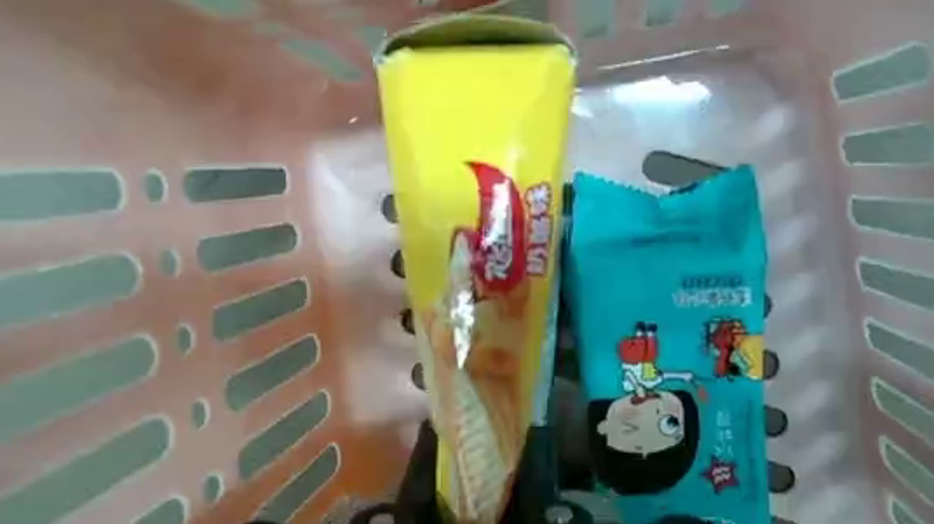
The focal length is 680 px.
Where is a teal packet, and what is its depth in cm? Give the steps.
Pixel: (663, 270)
Endpoints: (580, 365), (760, 361)
Size in pixels = √((760 - 580)² + (365 - 361)²) = 180 px
Physical size ≈ 4.6 cm
Depth = focal length · physical size / size in pixels = 680 · 4.6 / 180 = 17.4 cm
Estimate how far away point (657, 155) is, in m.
0.20
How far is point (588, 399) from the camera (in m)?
0.18
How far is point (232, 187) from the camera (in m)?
0.17
